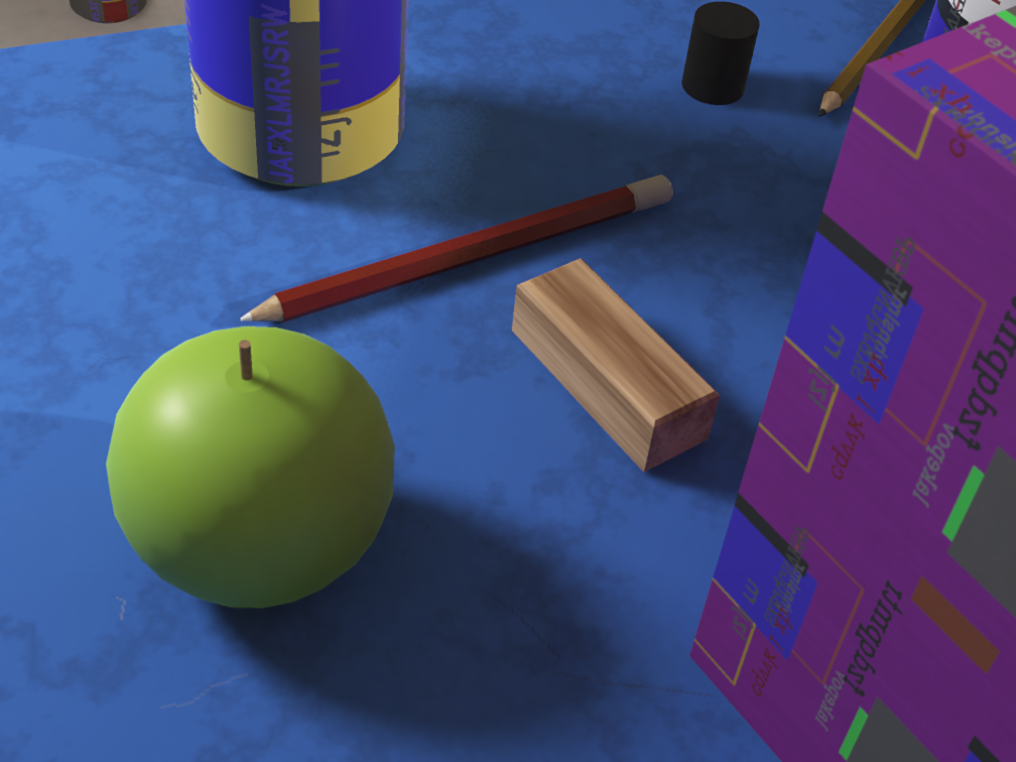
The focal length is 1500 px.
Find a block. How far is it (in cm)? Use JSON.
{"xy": [614, 364], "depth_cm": 39.7}
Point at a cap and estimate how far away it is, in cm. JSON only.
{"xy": [719, 53], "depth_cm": 49.8}
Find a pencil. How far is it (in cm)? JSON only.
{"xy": [460, 251], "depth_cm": 44.2}
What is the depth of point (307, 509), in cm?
32.4
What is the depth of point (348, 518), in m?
0.332
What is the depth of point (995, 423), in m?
0.243
